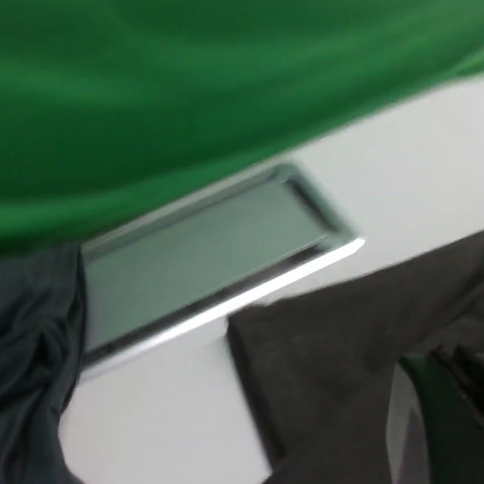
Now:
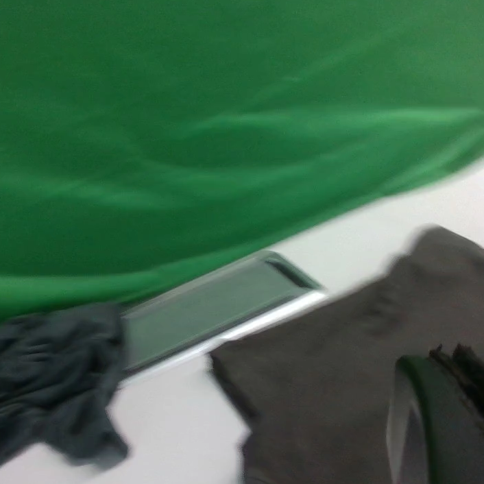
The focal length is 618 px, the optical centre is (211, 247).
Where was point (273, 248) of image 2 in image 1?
[293, 155]
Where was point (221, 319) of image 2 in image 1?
[221, 276]
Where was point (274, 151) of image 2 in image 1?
[312, 16]
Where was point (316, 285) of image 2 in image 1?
[352, 228]
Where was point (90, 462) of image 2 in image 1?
out of view
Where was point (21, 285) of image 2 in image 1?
out of view
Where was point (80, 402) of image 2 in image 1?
[23, 414]
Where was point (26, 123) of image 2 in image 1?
out of view
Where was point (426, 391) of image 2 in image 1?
on the gripper
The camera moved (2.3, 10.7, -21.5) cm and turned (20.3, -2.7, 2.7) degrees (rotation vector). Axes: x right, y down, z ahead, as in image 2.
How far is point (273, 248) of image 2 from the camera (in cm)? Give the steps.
In image 1: (293, 155)
Lens distortion: small
With the camera's turn undone = (293, 155) rotated by (-20.3, 2.7, -2.7) degrees = (325, 372)
Disparity in y = 372 − 248 = 124 px
Pixels from centre = 372 − 247 = 125 px
Depth = (focal length × move down − pixels from centre × move ahead) ÷ disparity = (618 × 10.7 − 125 × (-21.5)) ÷ 124 = (6612.6 − (-2687.5)) ÷ 124 = 9300.1 ÷ 124 = 75.0 cm
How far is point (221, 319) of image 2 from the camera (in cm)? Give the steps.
In image 1: (221, 276)
Lens distortion: small
With the camera's turn undone = (221, 276) rotated by (-20.3, 2.7, -2.7) degrees = (260, 508)
Disparity in y = 508 − 319 = 189 px
Pixels from centre = 508 − 247 = 261 px
Depth = (focal length × move down − pixels from centre × move ahead) ÷ disparity = (618 × 10.7 − 261 × (-21.5)) ÷ 189 = (6612.6 − (-5611.5)) ÷ 189 = 12224.1 ÷ 189 = 64.7 cm
